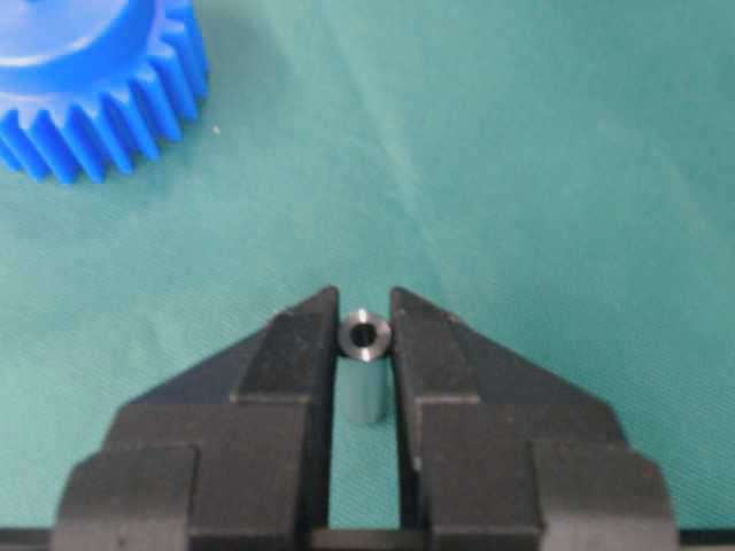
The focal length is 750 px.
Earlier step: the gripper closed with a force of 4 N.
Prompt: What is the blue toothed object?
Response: A gear

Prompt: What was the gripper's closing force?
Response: The gripper closed with a force of 4 N.

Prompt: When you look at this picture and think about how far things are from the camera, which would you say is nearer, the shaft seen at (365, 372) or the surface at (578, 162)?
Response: the shaft seen at (365, 372)

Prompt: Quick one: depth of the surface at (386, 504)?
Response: 7.4 inches

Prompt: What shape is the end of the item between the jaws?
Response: It is round, like a ring with a dark centre.

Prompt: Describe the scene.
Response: Two dark gripper fingers close around a small, shiny metal cylinder over a green cloth surface. A blue toothed gear is partly visible in the top left corner. The rest of the surface is mostly bare.

